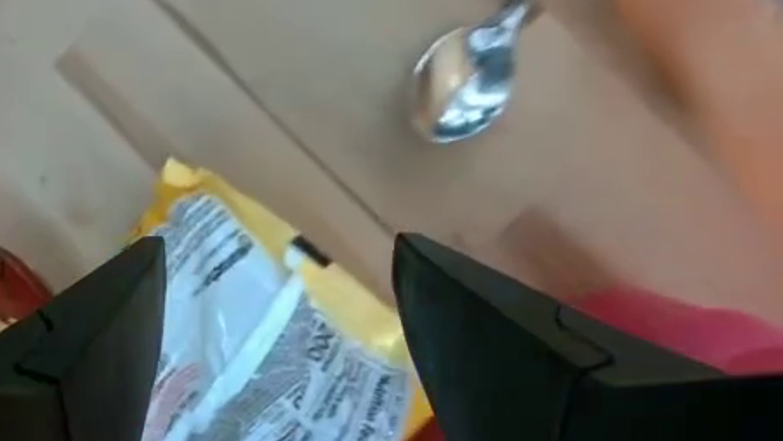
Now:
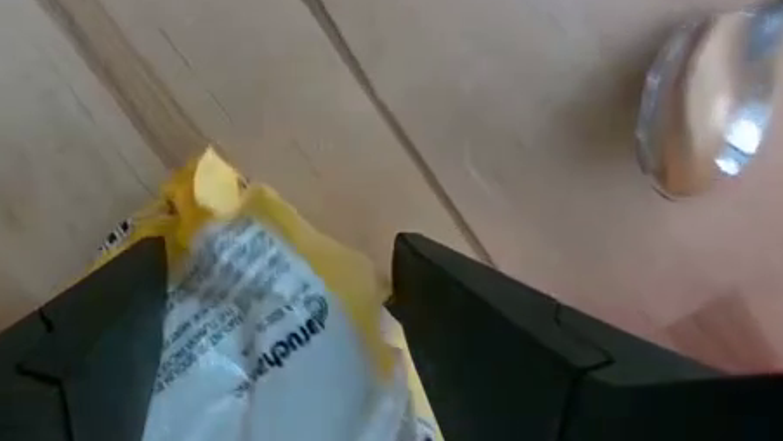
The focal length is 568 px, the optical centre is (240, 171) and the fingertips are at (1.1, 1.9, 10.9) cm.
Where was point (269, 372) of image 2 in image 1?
[212, 283]
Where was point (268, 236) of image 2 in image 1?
[213, 201]
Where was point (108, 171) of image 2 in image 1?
[124, 181]
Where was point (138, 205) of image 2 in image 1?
[143, 198]
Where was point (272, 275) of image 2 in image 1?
[216, 223]
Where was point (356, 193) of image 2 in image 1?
[266, 169]
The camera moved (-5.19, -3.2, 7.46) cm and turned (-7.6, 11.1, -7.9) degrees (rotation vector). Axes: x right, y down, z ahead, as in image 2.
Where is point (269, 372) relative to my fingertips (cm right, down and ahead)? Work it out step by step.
Match in image 1: (212, 283)
Lens distortion: small
Corrected for the turn = (212, 283) rotated by (7.6, -11.1, 7.9) degrees = (90, 196)
Disparity in x = 90 - 269 = -179 px
Pixels from centre = 90 - 240 = -150 px
Depth = (focal length * move right - pixels from centre * move ahead) / disparity = (568 * (-5.19) - (-150) * 7.46) / (-179) = (-2947.92 - (-1119)) / (-179) = -1828.92 / (-179) = 10.2 cm
Right of the camera = (x - centre x) * depth / focal length = (269 - 240) * 10.2 / 568 = 0.5 cm
Down from the camera = (y - centre y) * depth / focal length = (372 - 171) * 10.2 / 568 = 3.6 cm
Offset = (right, down, depth) - fingertips = (0.5, 3.6, 10.2) - (1.1, 1.9, 10.9) = (-0.6, 1.7, -0.7) cm
Is that point where the fingertips would close? maybe
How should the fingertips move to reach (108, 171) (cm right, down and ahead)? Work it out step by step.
Match in image 1: (124, 181)
Lens distortion: small
Corrected for the turn = (124, 181) rotated by (7.6, -11.1, 7.9) degrees = (7, 78)
Disparity in x = 7 - 108 = -101 px
Pixels from centre = 7 - 240 = -233 px
Depth = (focal length * move right - pixels from centre * move ahead) / disparity = (568 * (-5.19) - (-233) * 7.46) / (-101) = (-2947.92 - (-1738.18)) / (-101) = -1209.74 / (-101) = 12.0 cm
Right of the camera = (x - centre x) * depth / focal length = (108 - 240) * 12.0 / 568 = -2.8 cm
Down from the camera = (y - centre y) * depth / focal length = (171 - 171) * 12.0 / 568 = 0.0 cm
Offset = (right, down, depth) - fingertips = (-2.8, 0.0, 12.0) - (1.1, 1.9, 10.9) = (-3.9, -1.9, 1.1) cm
Is that point where the fingertips would close? no
